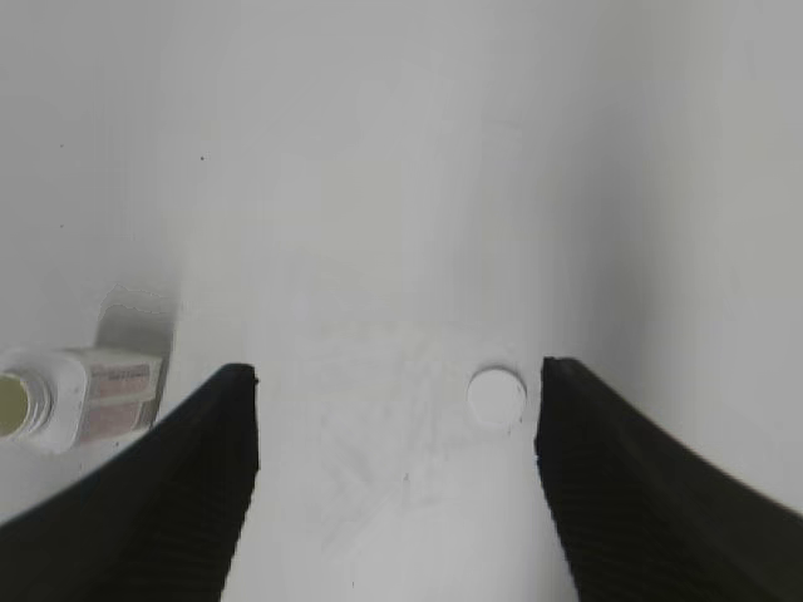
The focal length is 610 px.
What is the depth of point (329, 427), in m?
0.433
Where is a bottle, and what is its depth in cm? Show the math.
Pixel: (68, 398)
Edges: (81, 350), (81, 443)
Apparent span = 443 - 350 = 93 px
Physical span: about 5.5 cm
Distance from the camera = focal length * physical span / apparent span = 610 * 5.5 / 93 = 36.1 cm
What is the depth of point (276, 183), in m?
0.456
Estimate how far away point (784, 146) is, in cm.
40.1
